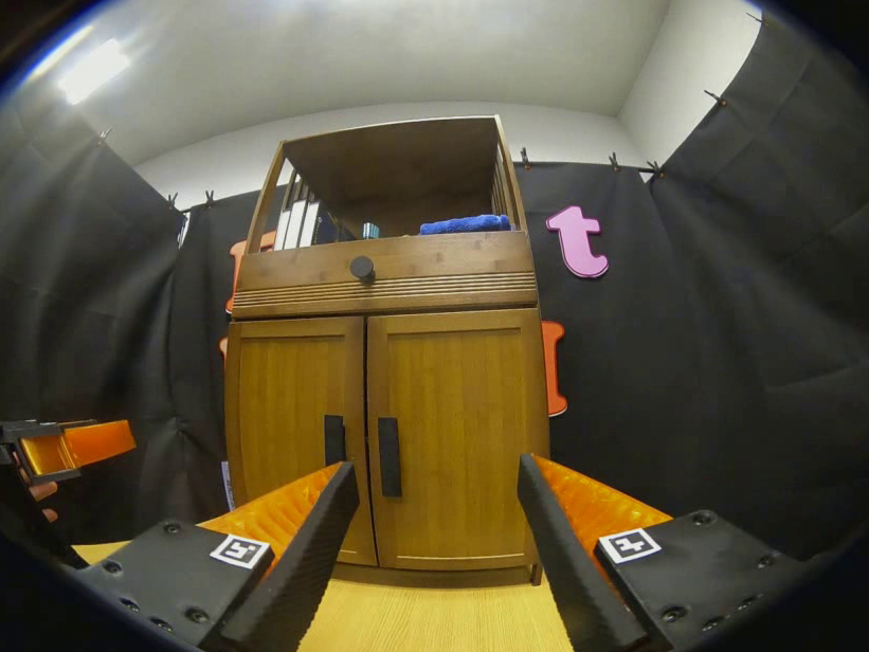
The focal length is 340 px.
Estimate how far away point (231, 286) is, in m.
1.123
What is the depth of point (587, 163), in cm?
118.7
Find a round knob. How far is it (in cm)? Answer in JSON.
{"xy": [361, 268], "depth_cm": 54.9}
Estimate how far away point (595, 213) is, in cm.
109.4
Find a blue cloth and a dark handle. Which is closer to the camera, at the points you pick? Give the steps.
Blue cloth: pixel (488, 222), depth ≈ 62.6 cm
Dark handle: pixel (390, 442), depth ≈ 47.3 cm
Depths: 47.3 < 62.6
Answer: dark handle
